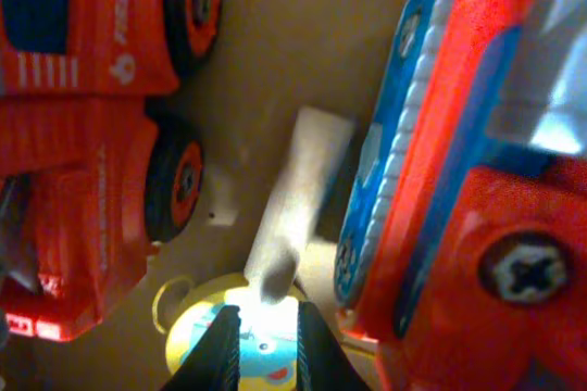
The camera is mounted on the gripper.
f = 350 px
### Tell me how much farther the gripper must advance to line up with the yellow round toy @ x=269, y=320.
About 0.9 cm

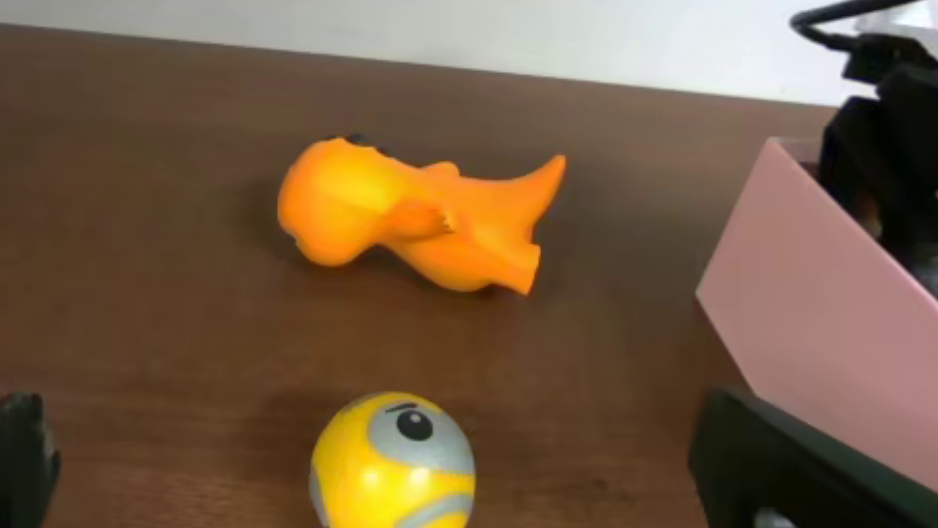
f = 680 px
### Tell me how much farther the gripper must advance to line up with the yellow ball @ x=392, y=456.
About 8.8 cm

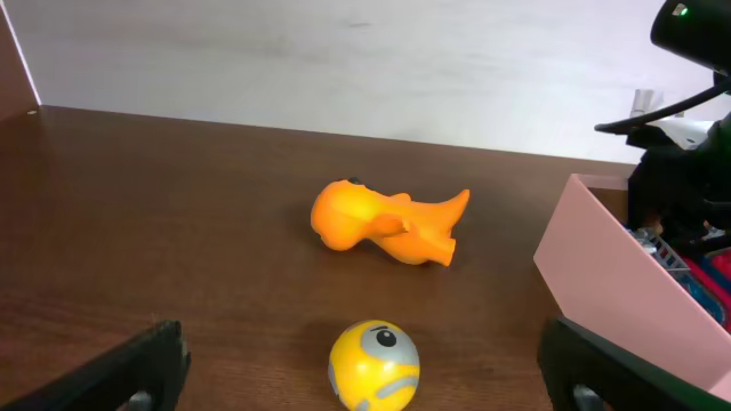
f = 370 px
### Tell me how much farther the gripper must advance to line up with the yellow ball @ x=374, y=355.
About 8.8 cm

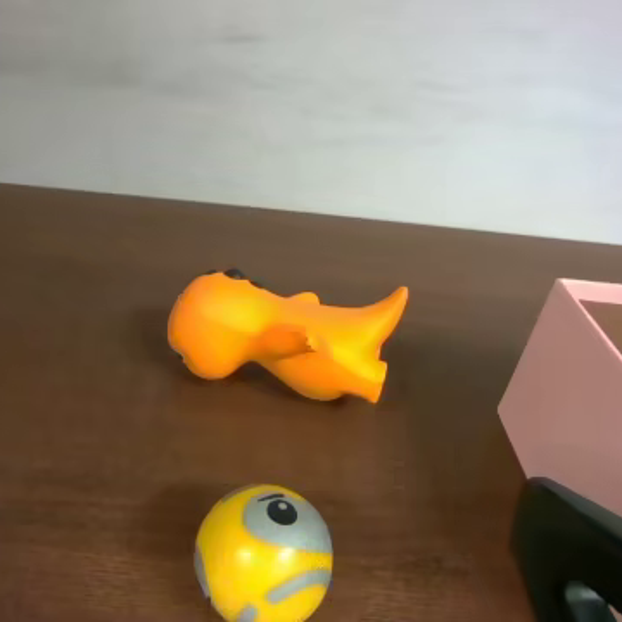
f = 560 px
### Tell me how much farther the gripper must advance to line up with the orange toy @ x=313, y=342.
About 21.0 cm

